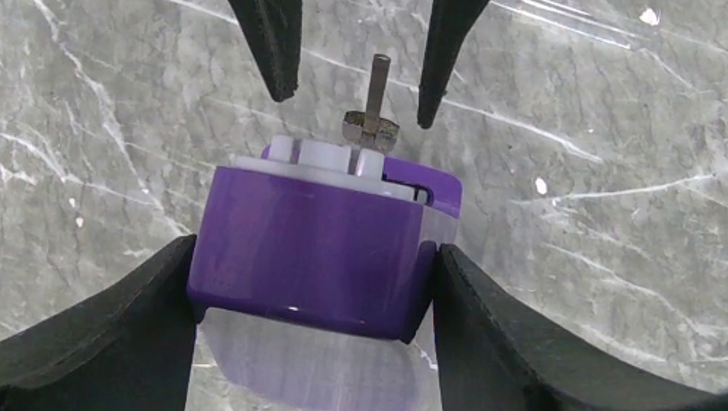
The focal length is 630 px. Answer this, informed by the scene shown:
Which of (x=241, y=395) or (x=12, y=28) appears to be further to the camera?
(x=12, y=28)

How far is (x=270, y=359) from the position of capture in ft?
0.421

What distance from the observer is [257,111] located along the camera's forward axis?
1.038ft

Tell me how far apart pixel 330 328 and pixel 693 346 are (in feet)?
0.830

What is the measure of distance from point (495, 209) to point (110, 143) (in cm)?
19.5

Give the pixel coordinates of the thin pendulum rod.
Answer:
(374, 98)

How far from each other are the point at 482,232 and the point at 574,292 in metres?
0.051

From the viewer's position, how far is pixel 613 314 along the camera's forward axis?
30.0 centimetres

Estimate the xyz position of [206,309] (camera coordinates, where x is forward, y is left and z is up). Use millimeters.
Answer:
(122, 31, -20)

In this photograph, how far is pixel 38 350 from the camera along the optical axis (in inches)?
3.24

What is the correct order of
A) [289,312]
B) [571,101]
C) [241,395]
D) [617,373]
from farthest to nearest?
[571,101] > [241,395] > [289,312] > [617,373]

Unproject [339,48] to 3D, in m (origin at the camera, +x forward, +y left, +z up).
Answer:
(0.321, 0.013, 0.081)

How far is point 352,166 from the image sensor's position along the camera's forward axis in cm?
11.3

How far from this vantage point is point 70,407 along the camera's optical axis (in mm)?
74

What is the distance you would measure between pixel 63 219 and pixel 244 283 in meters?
0.240

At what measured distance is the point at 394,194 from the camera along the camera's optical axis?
113mm

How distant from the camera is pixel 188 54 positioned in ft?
1.053

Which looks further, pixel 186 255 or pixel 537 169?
pixel 537 169
